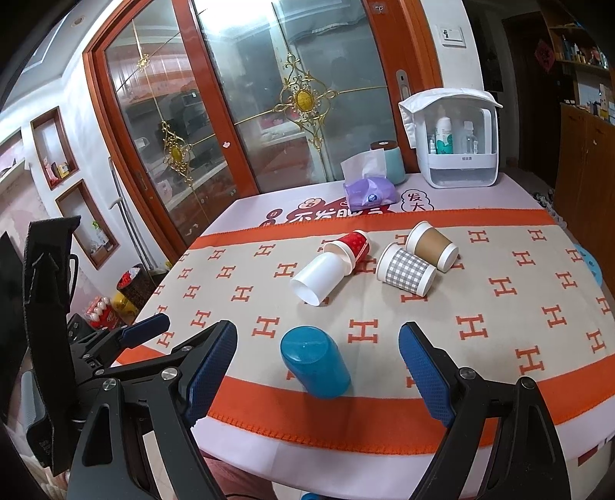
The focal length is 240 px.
1. distance from camera to the spot at pixel (369, 123)?
About 0.739 metres.
2. distance from camera to the spot at pixel (196, 232)?
About 1.529 metres.
3. distance from camera to the spot at pixel (362, 441)?
About 0.231 metres.
